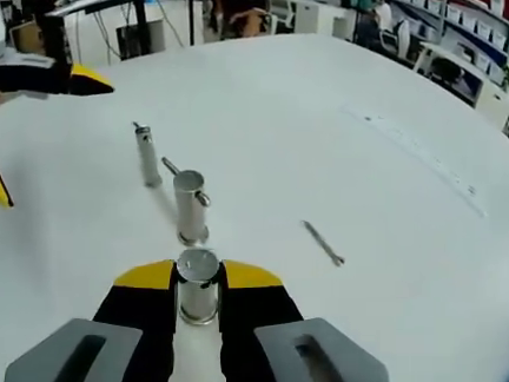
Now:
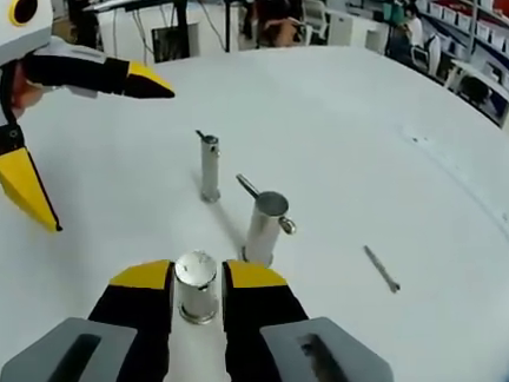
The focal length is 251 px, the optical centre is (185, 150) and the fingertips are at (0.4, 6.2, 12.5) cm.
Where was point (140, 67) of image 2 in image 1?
[83, 68]
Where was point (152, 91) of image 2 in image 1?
[94, 88]
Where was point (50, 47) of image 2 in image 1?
[4, 58]
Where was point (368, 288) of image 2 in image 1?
[308, 260]
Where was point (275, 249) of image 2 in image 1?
[205, 225]
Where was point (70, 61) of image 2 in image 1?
[21, 69]
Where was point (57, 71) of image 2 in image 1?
[11, 78]
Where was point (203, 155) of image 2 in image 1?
[138, 143]
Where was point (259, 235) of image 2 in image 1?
[190, 213]
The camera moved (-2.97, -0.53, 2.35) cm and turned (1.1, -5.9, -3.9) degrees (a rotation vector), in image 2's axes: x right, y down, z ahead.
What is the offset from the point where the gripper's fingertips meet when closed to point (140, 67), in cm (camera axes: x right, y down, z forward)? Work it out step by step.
In image 1: (83, 68)
Lens distortion: too large to triangulate
Estimated depth ≈ 21.0 cm
Right of the camera ≈ -3.9 cm
Down from the camera ≈ -7.3 cm
Offset = (right, down, depth) - fingertips = (-3.9, -7.3, 21.0) - (0.4, 6.2, 12.5) = (-4.3, -13.5, 8.5) cm
Between the fingers? no
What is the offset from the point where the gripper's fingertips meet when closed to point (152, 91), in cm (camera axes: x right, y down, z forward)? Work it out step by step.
In image 1: (94, 88)
Lens distortion: too large to triangulate
Estimated depth ≈ 21.0 cm
Right of the camera ≈ -2.8 cm
Down from the camera ≈ -5.1 cm
Offset = (right, down, depth) - fingertips = (-2.8, -5.1, 21.0) - (0.4, 6.2, 12.5) = (-3.2, -11.3, 8.5) cm
Between the fingers? no
